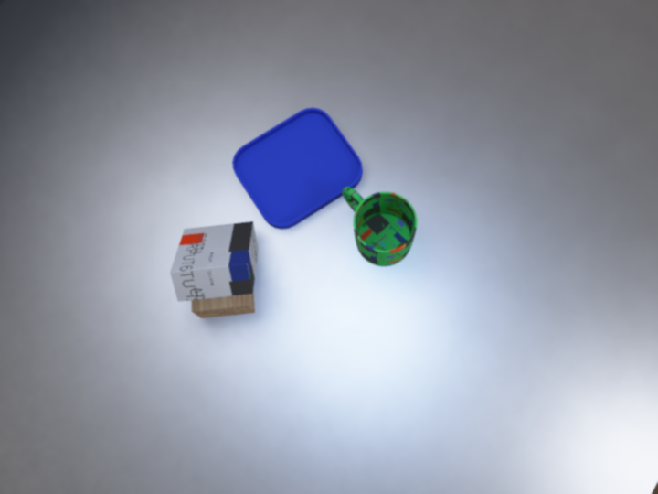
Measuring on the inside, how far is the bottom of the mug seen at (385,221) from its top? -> 70 mm
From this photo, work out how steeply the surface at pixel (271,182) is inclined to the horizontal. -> 0°
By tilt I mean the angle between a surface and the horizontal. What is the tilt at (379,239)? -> 0°
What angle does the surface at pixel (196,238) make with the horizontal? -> 44°
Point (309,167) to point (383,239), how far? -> 133 mm
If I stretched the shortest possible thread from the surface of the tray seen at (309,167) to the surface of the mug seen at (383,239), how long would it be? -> 16 mm
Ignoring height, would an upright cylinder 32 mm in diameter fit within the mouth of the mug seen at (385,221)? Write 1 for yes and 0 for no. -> 1
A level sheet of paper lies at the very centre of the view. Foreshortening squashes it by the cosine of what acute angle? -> 16°
